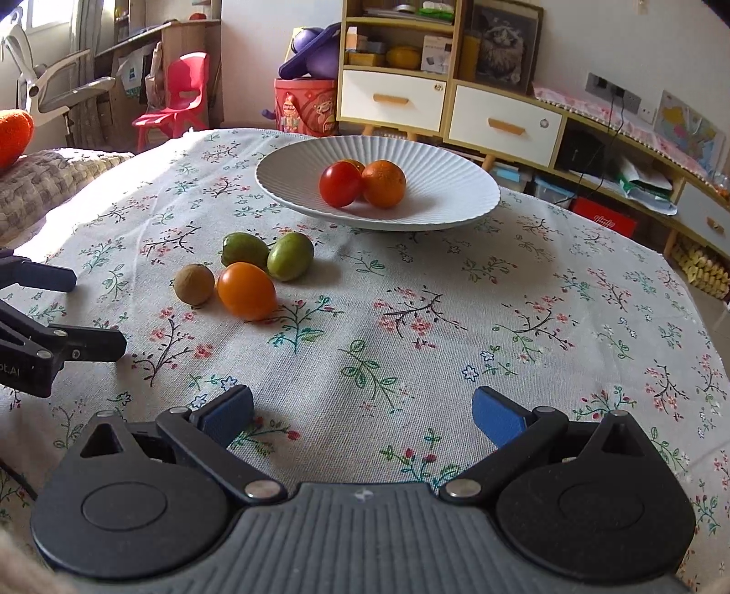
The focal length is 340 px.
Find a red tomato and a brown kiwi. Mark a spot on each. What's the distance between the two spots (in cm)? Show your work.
Red tomato: at (340, 183), depth ≈ 25.4 cm
Brown kiwi: at (194, 283), depth ≈ 18.5 cm
Offset in the image plane ≈ 11.8 cm
Depth offset = 25.4 - 18.5 = 6.9 cm
Straight-line distance = √(offset in the image plane² + depth offset²) = √(11.8² + 6.9²) = 13.7 cm
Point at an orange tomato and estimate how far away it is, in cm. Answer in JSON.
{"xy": [247, 290], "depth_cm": 17.7}
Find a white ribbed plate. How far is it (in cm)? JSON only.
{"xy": [434, 201], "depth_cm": 28.8}
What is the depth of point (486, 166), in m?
1.04
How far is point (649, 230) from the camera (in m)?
1.00
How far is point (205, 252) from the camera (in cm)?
23.3
